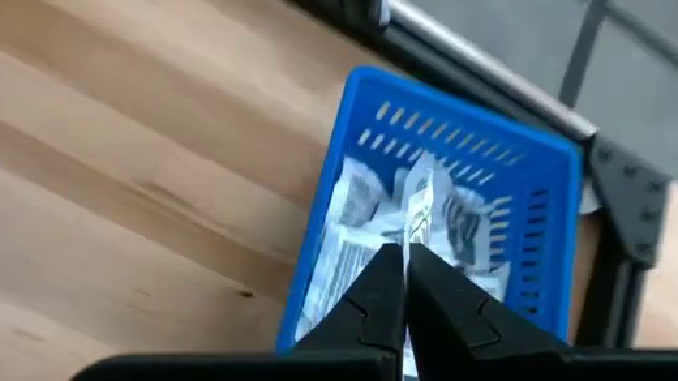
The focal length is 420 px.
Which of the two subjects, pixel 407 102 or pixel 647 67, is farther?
pixel 647 67

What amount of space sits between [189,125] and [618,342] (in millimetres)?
247

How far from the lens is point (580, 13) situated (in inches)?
54.51

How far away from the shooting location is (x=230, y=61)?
0.692 feet

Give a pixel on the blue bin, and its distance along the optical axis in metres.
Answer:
[556,200], 0.185 metres

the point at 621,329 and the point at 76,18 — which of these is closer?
the point at 76,18

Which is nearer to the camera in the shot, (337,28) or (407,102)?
(407,102)

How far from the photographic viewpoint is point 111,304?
17.7 centimetres

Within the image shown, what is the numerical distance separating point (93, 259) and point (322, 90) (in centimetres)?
12.8

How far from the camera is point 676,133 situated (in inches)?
54.68

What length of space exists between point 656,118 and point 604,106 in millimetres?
235

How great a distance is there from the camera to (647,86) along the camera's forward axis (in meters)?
1.399

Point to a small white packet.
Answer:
[419,213]

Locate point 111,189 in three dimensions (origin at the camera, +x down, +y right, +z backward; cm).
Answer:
(0.0, -9.7, -18.6)

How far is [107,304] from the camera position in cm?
17.7

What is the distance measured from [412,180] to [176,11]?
0.467 ft

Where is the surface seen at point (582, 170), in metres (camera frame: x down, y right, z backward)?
(-0.012, 0.142, -0.235)

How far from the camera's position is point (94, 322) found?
174mm

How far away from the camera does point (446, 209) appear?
206 millimetres
